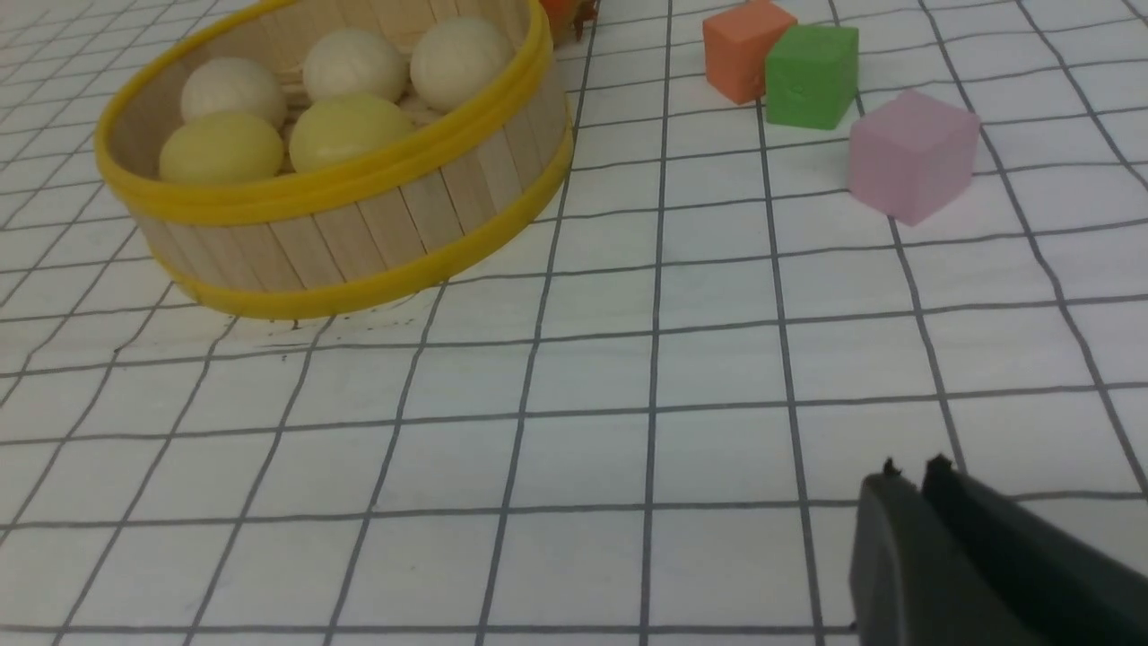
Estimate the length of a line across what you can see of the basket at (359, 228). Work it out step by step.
Real size ≈ 21.4 cm
Edge pixels: (95, 159), (570, 159)
Size in the image = 570 - 95 = 475 px
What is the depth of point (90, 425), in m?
0.35
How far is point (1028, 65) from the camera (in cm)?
38.8
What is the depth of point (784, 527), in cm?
24.6
